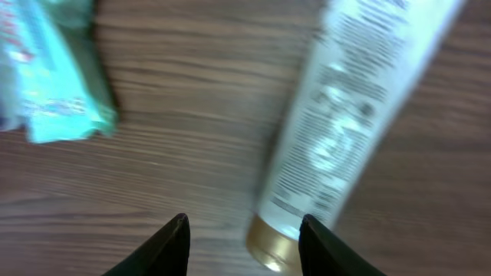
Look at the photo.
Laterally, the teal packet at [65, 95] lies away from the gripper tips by 0.132 m to the left.
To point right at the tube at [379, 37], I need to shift 0.071 m to the right and 0.065 m up.
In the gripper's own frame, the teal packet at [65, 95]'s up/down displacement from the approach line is 0.023 m up.
